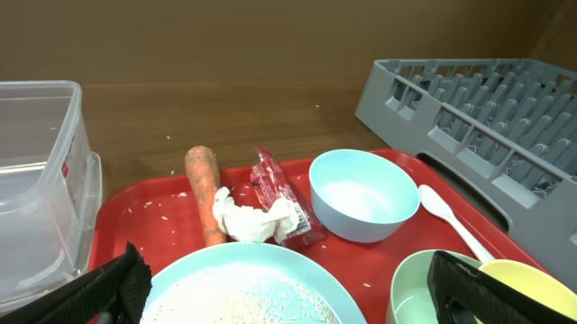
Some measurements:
<question>how much do we shift the wrist sideways to center the fingers on the red tray at x=361, y=264
(Unit: millimetres) Digits only. Count right as positive.</question>
<answer>71</answer>
<question>Relative to the hand, does the pale-blue plate at x=275, y=259 fall on the left or right?</question>
<answer>left</answer>
<question>How much further along its pointing direction must the tool tip go to reach the level of the pale-blue plate at x=275, y=259, in millimetres? Digits only.</question>
<answer>124</answer>
<question>How much more must the gripper move forward for its fingers to be level with the red tray at x=361, y=264, in millimetres? Digits only.</question>
<answer>141</answer>
